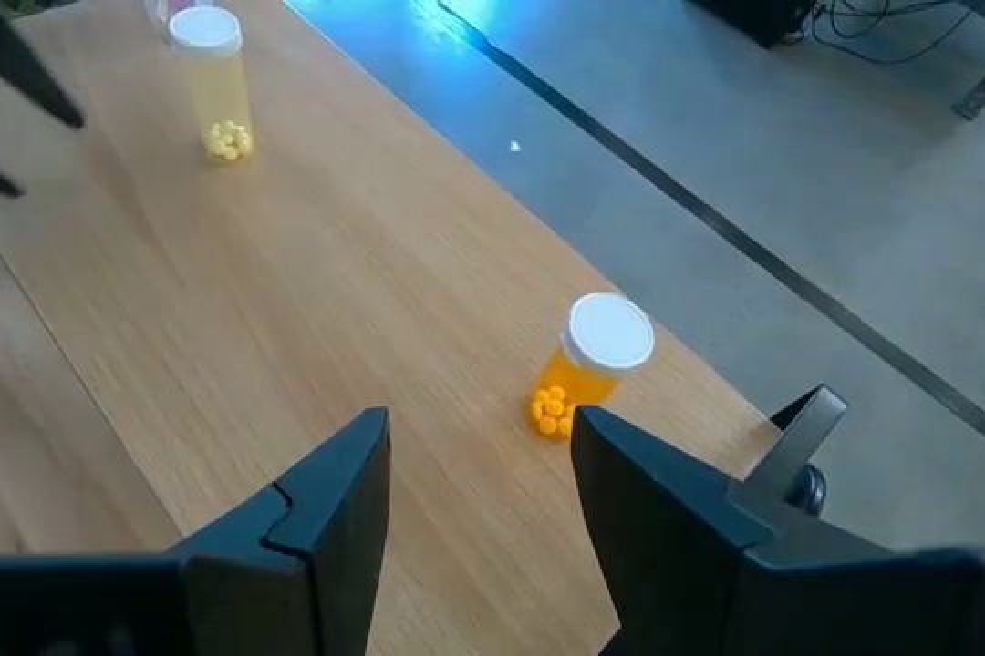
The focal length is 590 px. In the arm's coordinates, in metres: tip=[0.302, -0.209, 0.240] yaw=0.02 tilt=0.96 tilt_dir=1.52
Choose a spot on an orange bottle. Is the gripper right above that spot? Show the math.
Orange bottle: at (588, 365)
Where the gripper would land: (434, 561)
Gap right in the picture ≈ 0.038 m
Gap up in the picture ≈ 0.042 m
Picture right, in the arm's axes = (cos(yaw), sin(yaw)) = (cos(0.02), sin(0.02)) = (1.000, 0.020)
Picture up, in the arm's axes = (-sin(yaw), cos(yaw)) = (-0.020, 1.000)
Move = gap right · picture right + gap up · picture up = 0.038 · (1.000, 0.020) + 0.042 · (-0.020, 1.000) = (0.037, 0.043) m
New position = tip + move = (0.302, -0.209) + (0.037, 0.043) = (0.339, -0.166) m
Distance to move = √(0.037² + 0.043²) = 0.057 m
Lined up (within 0.02 m)? 0.057 ≥ 0.02, so no
